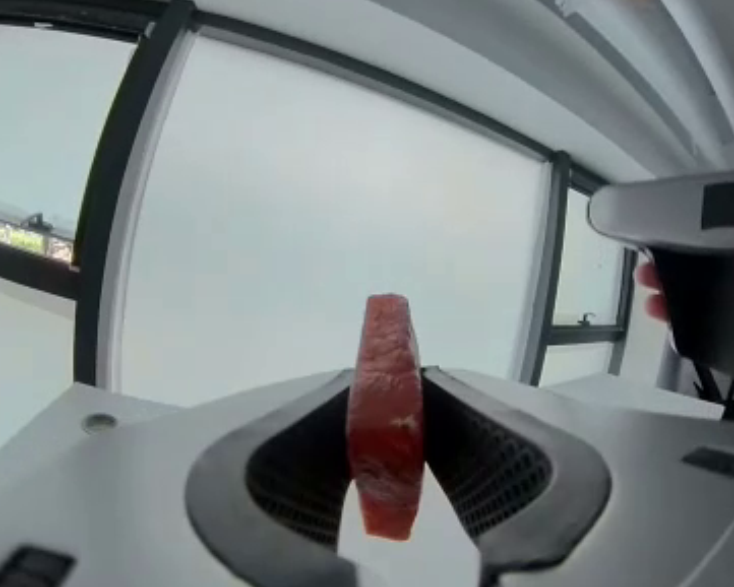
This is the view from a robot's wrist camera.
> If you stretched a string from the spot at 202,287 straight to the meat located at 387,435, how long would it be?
81.4 cm.
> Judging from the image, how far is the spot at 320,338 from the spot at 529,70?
99.7 cm.
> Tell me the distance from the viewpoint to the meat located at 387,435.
8.1 cm.
